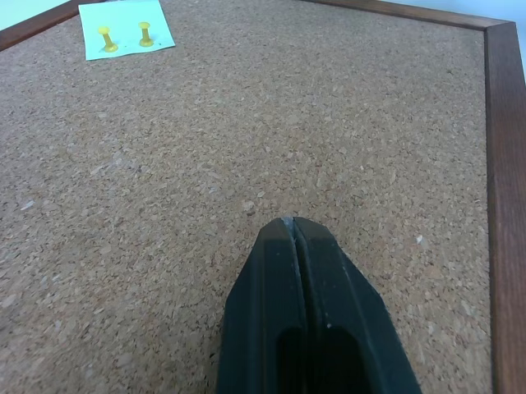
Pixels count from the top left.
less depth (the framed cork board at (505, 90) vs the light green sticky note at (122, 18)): the framed cork board
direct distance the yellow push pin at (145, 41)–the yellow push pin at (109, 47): 0.8 in
